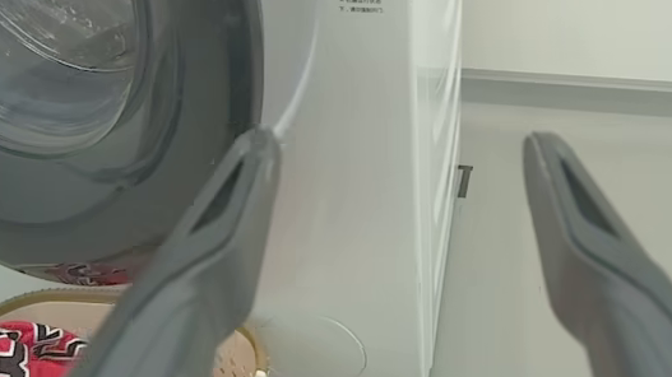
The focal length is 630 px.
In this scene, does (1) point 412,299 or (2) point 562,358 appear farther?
(2) point 562,358

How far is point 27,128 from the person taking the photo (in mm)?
491

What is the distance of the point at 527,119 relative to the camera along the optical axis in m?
1.02

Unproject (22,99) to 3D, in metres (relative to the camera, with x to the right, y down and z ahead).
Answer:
(-0.251, -0.071, 0.510)

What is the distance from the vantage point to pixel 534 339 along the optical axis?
2.206ft

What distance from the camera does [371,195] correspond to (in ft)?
1.50

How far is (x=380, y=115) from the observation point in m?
0.41

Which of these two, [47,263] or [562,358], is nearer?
[47,263]

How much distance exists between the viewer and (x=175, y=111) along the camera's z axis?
37.3 centimetres

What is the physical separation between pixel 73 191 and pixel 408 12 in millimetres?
272

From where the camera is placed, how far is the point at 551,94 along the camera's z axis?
1.08 meters

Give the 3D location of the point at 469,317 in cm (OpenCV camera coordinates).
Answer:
(14.4, 13.8, 70.0)

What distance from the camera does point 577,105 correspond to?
1044mm

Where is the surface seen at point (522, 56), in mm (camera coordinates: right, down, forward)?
(301, -213, 990)

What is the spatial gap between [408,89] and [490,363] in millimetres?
366

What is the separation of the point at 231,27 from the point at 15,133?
26.5 centimetres

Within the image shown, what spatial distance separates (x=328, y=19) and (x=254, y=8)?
0.08 meters

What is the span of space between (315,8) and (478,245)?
489 millimetres

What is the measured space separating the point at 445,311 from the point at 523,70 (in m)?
0.48

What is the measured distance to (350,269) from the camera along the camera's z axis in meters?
0.51
